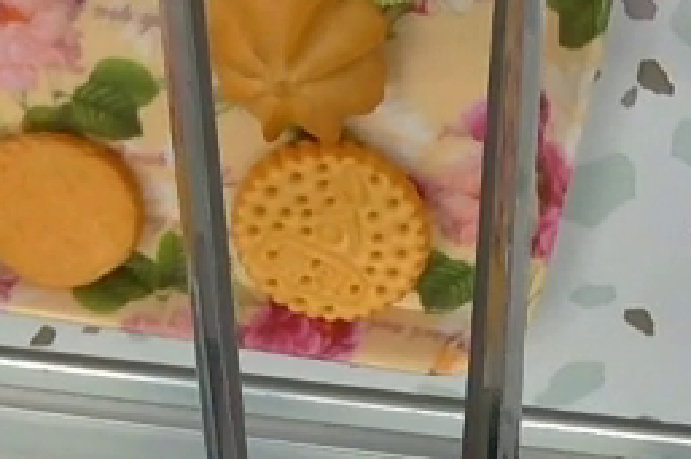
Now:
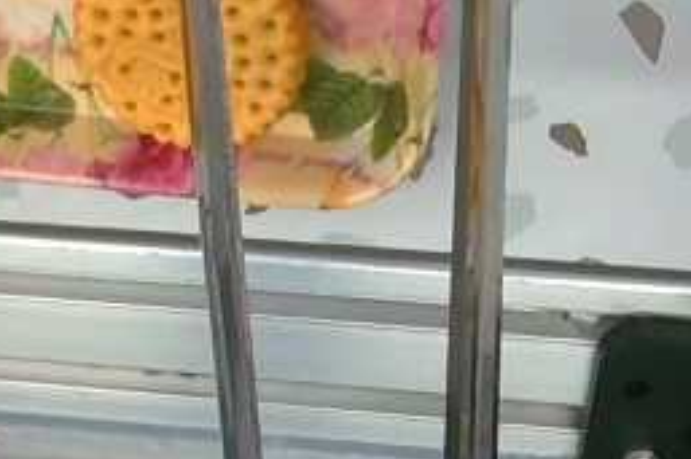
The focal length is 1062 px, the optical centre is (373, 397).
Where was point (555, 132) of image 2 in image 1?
[628, 315]
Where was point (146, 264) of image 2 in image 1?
[259, 402]
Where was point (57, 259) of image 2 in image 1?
[176, 394]
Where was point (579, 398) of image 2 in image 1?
out of view
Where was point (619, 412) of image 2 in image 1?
out of view
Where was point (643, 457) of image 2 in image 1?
out of view
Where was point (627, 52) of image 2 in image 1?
out of view
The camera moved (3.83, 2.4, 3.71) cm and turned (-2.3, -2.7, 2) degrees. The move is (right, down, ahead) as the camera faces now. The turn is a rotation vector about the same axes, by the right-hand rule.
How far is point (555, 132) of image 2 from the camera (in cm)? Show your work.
Same point in image 1: (628, 315)
Lens distortion: small
With the camera's turn undone = (628, 315) rotated by (2.3, 2.7, -2) degrees = (679, 261)
Shift in y = 261 - 132 = 129 px
Pixels from centre = 261 - 397 = -136 px
Depth = (focal length * move down - pixels from centre * move ahead) / shift = (1062 * 2.4 - (-136) * 3.71) / 129 = (2548.8 - (-504.56)) / 129 = 3053.36 / 129 = 23.7 cm
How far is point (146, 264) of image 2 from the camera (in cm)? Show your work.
Same point in image 1: (259, 402)
Lens distortion: small
With the camera's turn undone = (259, 402) rotated by (2.3, 2.7, -2) degrees = (309, 363)
Shift in x = 309 - 146 = 163 px
Pixels from centre = 309 - 373 = -64 px
Depth = (focal length * move right - pixels from centre * move ahead) / shift = (1062 * 3.83 - (-64) * 3.71) / 163 = (4067.46 - (-237.44)) / 163 = 4304.9 / 163 = 26.4 cm
